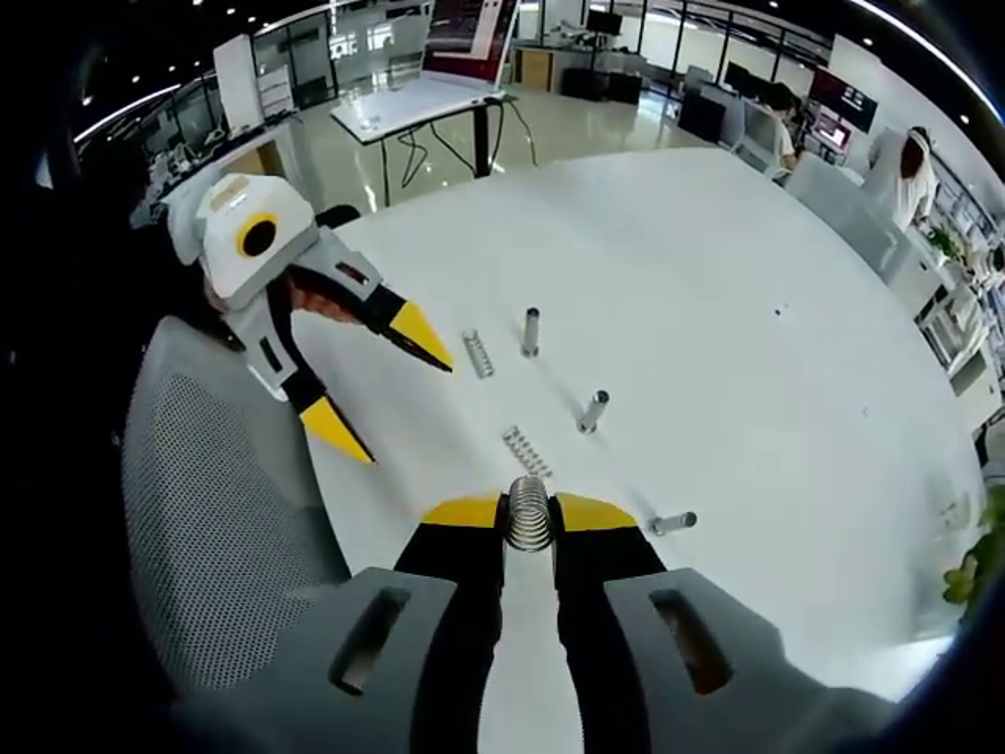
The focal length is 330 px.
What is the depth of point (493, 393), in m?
0.32
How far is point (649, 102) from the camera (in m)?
3.33
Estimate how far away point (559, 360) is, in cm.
34.0
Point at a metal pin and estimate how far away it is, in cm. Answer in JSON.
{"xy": [531, 322], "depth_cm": 30.1}
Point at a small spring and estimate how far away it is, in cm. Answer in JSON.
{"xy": [514, 439], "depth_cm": 28.8}
